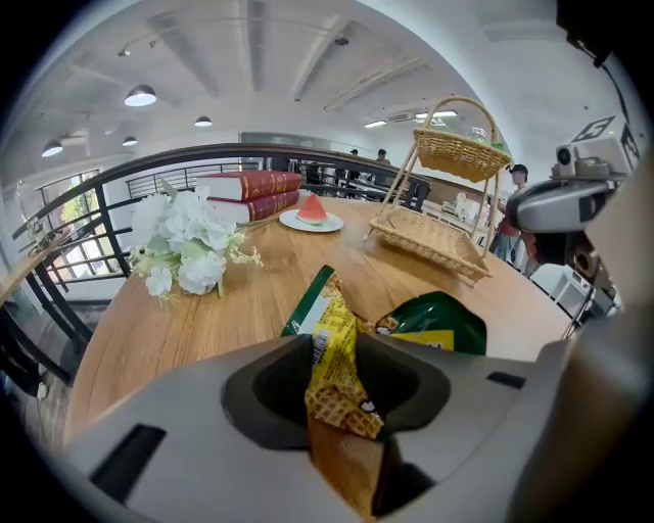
how far the spot at pixel (197, 302) from the snack packet at (332, 353)
[inches] Digits only.

5.8

When you look at this photo, can you tell me which of the two, the snack packet at (332, 353) or the spot at pixel (197, 302), is positioned farther away from the camera that took it?

spot at pixel (197, 302)

What distance is the spot at pixel (280, 263) from the camera at in inches? Digits only.

8.4

